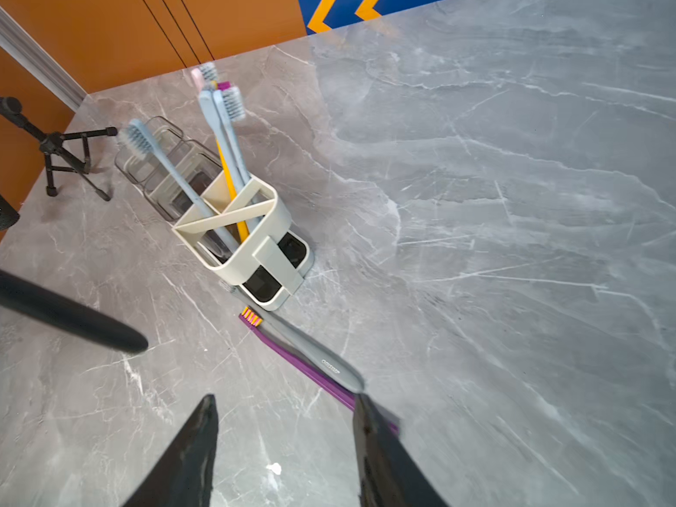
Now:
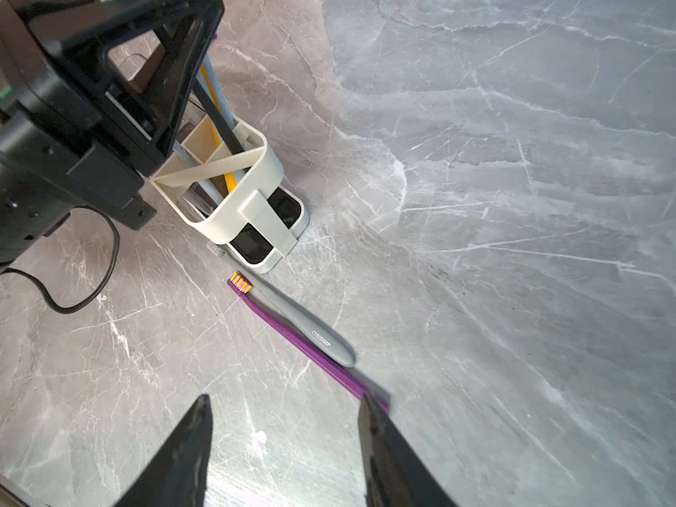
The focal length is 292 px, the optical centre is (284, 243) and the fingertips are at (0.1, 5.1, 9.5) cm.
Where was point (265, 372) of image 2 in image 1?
[277, 402]
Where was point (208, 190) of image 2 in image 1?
[222, 235]
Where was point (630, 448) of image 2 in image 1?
[625, 458]
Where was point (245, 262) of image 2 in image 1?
[256, 301]
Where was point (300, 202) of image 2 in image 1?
[305, 243]
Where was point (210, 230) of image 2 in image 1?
[227, 274]
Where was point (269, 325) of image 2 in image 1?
[281, 356]
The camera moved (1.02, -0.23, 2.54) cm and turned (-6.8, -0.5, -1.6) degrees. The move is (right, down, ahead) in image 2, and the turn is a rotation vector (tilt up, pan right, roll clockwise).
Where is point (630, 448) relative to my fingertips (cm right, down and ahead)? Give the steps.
Same point in image 1: (625, 458)
Lens distortion: small, but non-square pixels can throw off triangulation
Depth by eye ≈ 17.7 cm
Right of the camera ≈ 21.0 cm
Down from the camera ≈ 11.6 cm
From the fingertips = (right, down, depth) - fingertips = (21.0, 11.6, 17.7) - (0.1, 5.1, 9.5) = (20.9, 6.5, 8.2) cm
Between the fingers? no
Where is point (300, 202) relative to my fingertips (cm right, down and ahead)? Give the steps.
Same point in image 1: (305, 243)
Lens distortion: small
Corrected for the turn = (305, 243) rotated by (6.8, 0.5, 1.6) degrees = (308, 209)
Parallax in x = 308 - 300 = 8 px, too small to triangulate
Depth by eye ≈ 29.0 cm
Right of the camera ≈ 1.5 cm
Down from the camera ≈ -3.8 cm
From the fingertips = (right, down, depth) - fingertips = (1.5, -3.8, 29.0) - (0.1, 5.1, 9.5) = (1.4, -8.9, 19.5) cm
Between the fingers? no
